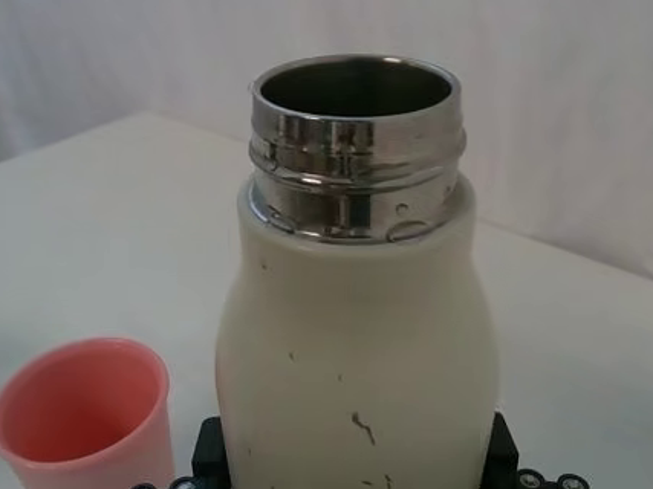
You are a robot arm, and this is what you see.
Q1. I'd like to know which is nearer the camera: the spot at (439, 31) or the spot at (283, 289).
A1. the spot at (283, 289)

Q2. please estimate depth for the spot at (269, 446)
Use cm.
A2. 13.1 cm

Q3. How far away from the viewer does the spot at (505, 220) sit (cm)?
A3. 48.3 cm

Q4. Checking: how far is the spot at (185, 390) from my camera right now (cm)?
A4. 35.1 cm

